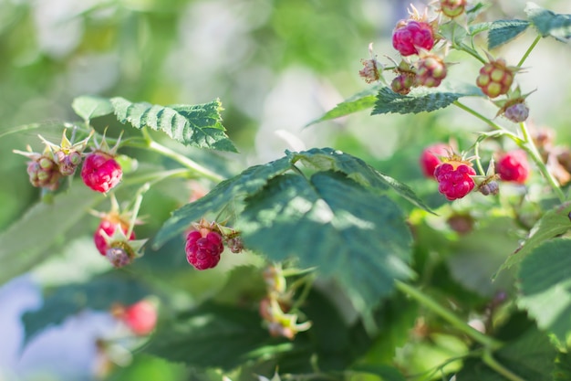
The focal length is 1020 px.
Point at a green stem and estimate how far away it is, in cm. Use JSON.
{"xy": [447, 315], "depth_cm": 50.9}
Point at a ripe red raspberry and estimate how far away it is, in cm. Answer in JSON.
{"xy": [412, 37], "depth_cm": 42.2}
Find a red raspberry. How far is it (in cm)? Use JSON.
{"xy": [203, 248], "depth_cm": 43.7}
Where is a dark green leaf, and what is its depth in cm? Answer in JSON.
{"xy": [331, 232], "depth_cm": 37.3}
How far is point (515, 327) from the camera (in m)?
0.539
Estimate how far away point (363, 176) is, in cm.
40.9
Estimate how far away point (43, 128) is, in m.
0.466
